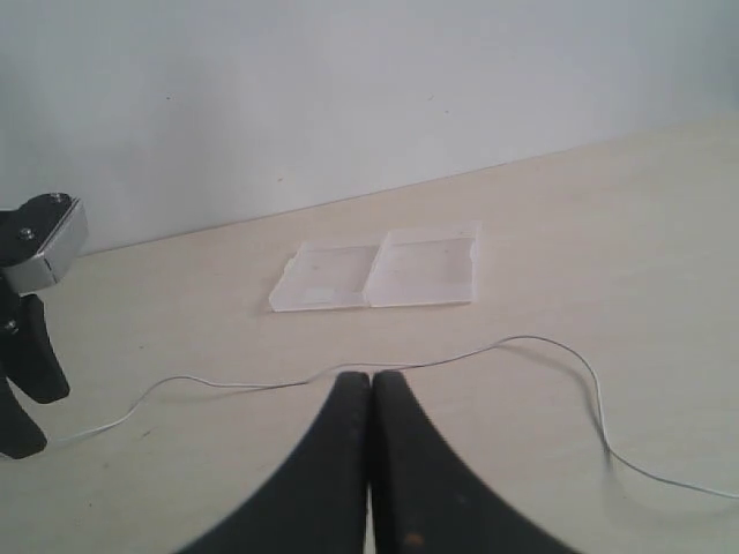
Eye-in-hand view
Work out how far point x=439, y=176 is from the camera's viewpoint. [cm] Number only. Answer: 68.3
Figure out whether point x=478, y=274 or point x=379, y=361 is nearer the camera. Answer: point x=379, y=361
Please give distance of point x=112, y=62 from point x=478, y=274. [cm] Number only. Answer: 44.5
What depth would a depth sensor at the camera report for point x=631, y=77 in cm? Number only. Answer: 62.1
